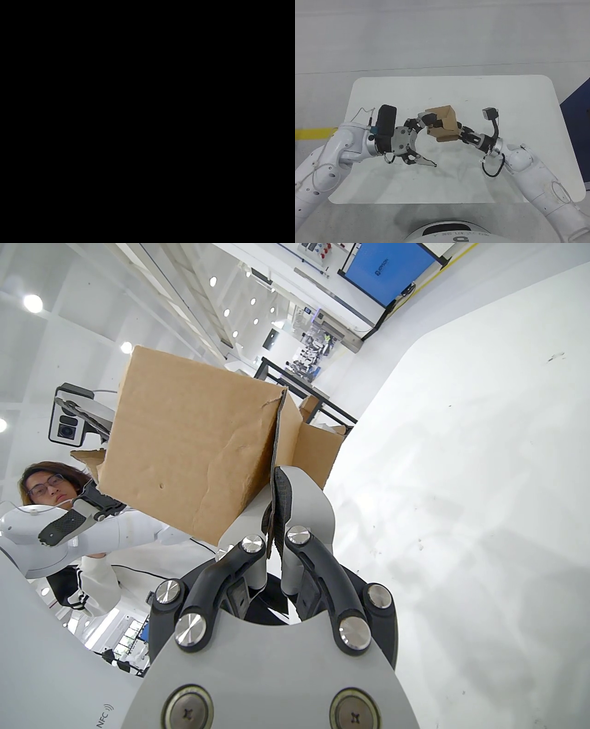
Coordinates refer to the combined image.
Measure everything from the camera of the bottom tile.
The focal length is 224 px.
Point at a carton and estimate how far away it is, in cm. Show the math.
Pixel: (194, 440)
Edges: (171, 525), (242, 376)
Span in the image = √((242 − 171)² + (525 − 376)²) = 165 px
Actual span ≈ 8.4 cm
Depth = focal length × actual span ÷ span in the image = 224 × 8.4 ÷ 165 = 11.4 cm
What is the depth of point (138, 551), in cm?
76.1
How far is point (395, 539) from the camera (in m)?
0.260
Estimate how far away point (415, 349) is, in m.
0.460
